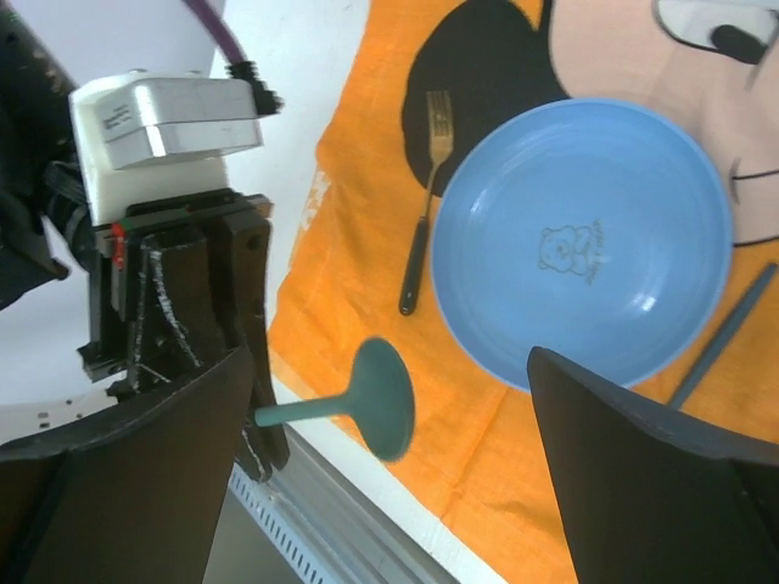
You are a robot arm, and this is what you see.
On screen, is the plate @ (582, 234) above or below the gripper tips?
above
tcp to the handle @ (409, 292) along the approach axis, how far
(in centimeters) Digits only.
18.9
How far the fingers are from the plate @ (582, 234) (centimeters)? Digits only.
23.0
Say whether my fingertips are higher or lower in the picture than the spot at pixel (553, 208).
lower
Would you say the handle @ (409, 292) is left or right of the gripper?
right
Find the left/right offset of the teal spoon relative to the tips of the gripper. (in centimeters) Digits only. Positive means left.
0.3
